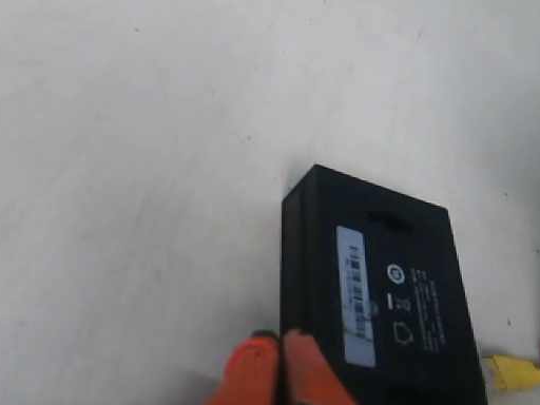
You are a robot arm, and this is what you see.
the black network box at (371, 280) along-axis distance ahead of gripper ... 27 mm.
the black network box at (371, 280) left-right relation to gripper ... Right.
